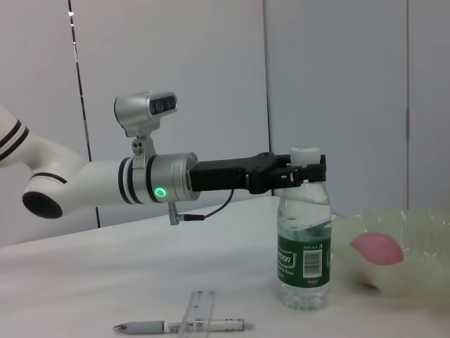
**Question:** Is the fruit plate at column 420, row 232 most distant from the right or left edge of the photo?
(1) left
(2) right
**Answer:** (1) left

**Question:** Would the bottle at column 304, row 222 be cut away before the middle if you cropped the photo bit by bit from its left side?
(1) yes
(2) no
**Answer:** (2) no

